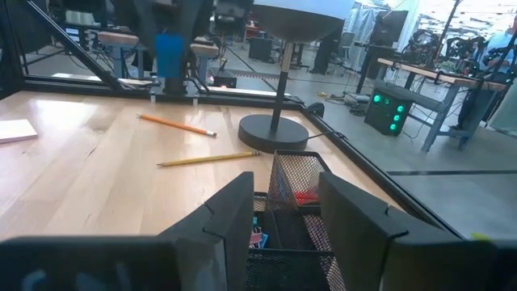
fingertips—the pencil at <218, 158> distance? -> ~362 millimetres
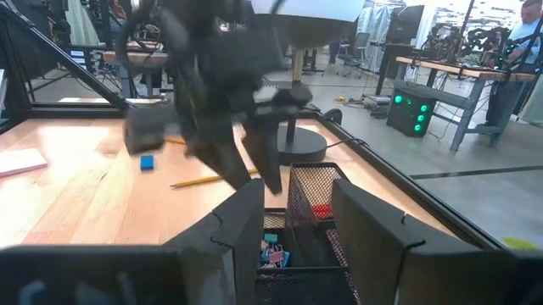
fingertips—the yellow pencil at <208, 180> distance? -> ~354 millimetres
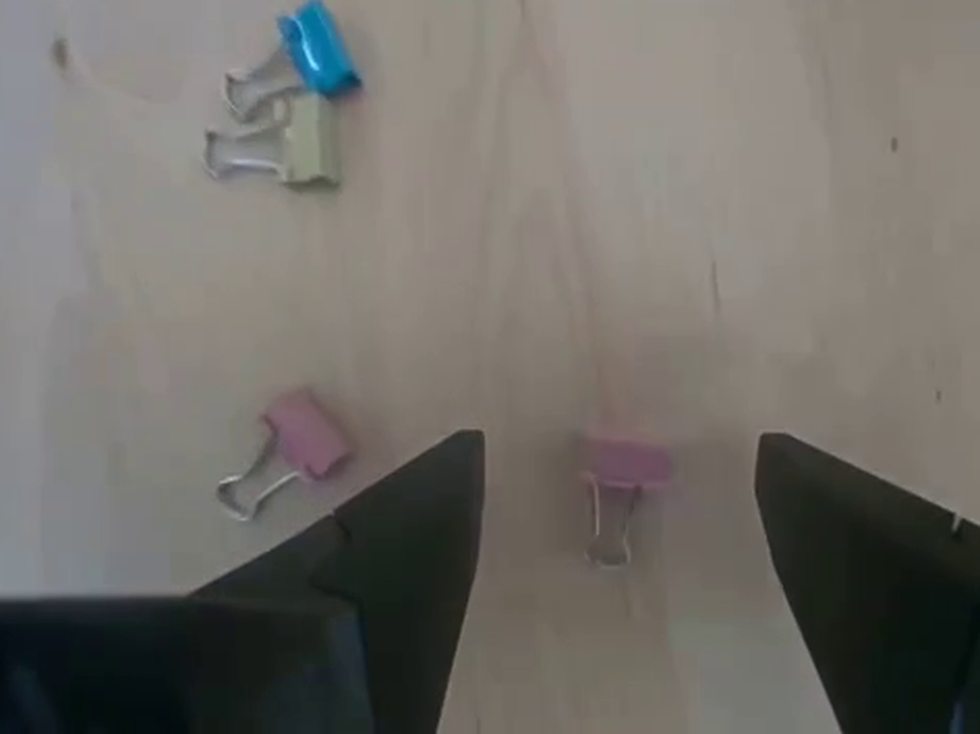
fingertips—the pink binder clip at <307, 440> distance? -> ~58 millimetres
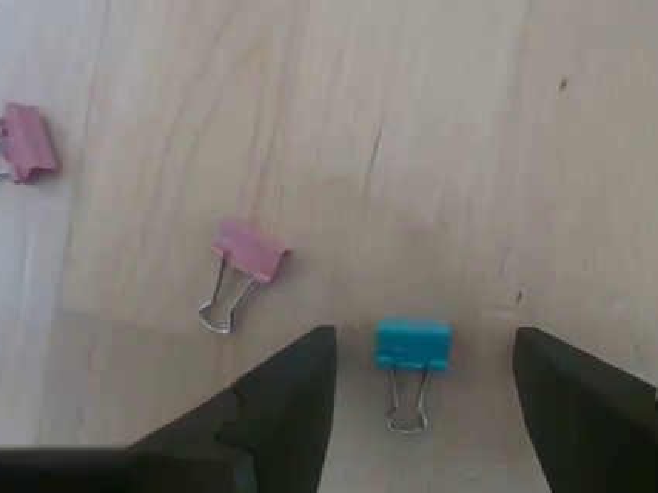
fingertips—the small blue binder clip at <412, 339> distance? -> ~7 millimetres
